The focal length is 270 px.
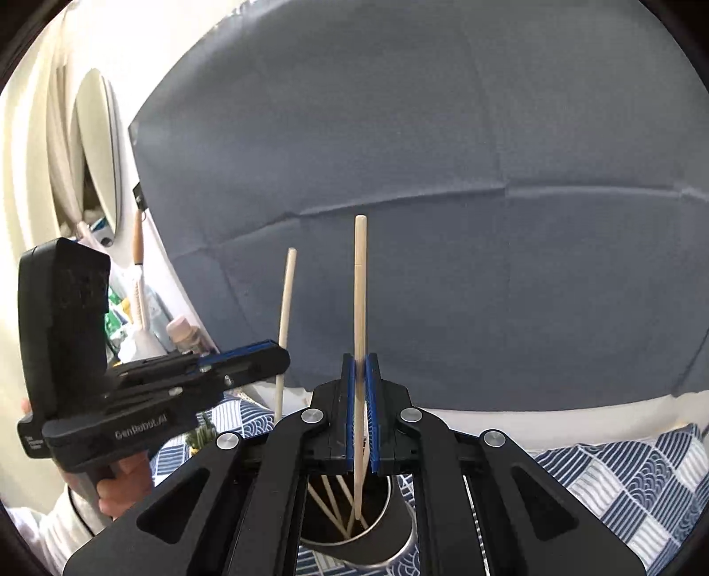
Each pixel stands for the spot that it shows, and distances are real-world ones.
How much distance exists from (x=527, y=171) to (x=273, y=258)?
0.976 feet

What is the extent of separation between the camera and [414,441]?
74 millimetres

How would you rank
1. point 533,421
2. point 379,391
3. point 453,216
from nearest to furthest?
point 379,391
point 453,216
point 533,421

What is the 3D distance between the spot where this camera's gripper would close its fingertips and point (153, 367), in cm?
13.4

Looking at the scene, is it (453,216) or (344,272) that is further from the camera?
(344,272)

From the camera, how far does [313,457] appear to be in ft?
0.225

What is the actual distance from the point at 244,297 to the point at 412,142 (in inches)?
13.08

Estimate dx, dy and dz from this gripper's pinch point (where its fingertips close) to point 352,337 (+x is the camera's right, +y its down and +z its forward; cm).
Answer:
(-0.4, 1.7, 22.8)

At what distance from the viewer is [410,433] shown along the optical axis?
0.247 ft

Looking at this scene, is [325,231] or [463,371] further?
[463,371]

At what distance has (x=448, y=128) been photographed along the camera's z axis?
0.183 meters

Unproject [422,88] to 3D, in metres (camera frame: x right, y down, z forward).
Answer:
(0.056, -0.170, 0.171)

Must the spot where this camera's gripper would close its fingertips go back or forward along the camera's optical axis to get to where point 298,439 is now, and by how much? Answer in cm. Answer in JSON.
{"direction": "back", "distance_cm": 5.9}

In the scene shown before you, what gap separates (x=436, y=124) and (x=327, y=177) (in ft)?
0.381

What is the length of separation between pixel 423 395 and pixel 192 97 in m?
0.537

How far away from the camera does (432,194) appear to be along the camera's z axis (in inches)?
8.69

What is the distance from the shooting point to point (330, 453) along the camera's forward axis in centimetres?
6.9

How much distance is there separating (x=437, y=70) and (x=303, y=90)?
0.419 feet

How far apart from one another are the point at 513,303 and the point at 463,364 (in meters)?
0.104

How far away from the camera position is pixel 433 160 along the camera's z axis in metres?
0.204

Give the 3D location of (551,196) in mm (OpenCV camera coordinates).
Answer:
(165, -84, 174)

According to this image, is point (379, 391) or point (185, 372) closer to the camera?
point (379, 391)

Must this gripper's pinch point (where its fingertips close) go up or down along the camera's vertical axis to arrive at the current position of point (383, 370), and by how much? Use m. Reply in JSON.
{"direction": "down", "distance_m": 0.065}

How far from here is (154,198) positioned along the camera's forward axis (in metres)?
0.396

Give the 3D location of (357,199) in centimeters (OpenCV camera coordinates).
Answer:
(0.4, -9.3, 25.1)

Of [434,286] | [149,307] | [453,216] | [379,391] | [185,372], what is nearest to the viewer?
[379,391]

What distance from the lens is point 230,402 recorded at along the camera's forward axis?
0.499m
